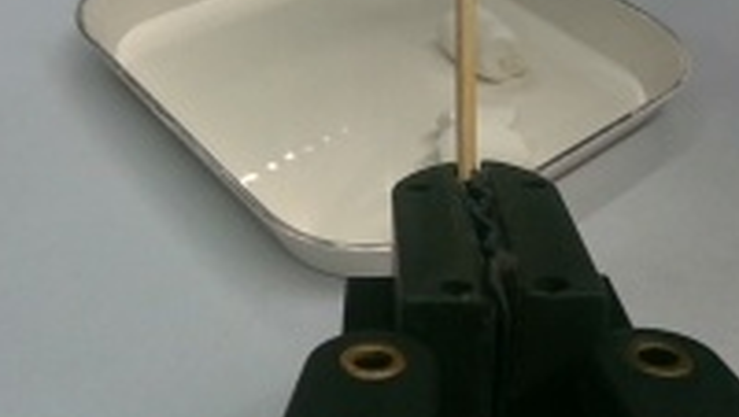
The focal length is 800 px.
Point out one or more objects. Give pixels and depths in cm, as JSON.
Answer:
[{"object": "tray", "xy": [164, 42], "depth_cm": 26.6}]

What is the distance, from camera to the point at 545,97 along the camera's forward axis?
0.836 ft

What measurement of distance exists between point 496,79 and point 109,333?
0.143 m

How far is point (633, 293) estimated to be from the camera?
0.664 ft

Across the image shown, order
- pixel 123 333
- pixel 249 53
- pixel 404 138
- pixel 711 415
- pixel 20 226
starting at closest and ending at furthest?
pixel 711 415, pixel 123 333, pixel 20 226, pixel 404 138, pixel 249 53

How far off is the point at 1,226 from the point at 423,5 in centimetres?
16.0

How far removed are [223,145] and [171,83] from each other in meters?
0.034

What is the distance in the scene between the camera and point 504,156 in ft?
0.772

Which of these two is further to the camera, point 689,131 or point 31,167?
point 689,131

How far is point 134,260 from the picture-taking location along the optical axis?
204 millimetres

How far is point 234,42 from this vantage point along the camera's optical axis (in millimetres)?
268

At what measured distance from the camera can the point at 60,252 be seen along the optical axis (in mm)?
205

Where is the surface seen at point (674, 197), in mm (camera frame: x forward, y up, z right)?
(227, 3, 88)

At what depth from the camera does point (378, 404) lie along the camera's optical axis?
0.219 ft

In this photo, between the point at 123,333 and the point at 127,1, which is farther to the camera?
the point at 127,1

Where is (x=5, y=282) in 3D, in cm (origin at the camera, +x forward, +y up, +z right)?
(19.8, -1.8, -8.9)

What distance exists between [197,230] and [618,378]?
15.8cm

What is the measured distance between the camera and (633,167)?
236 mm
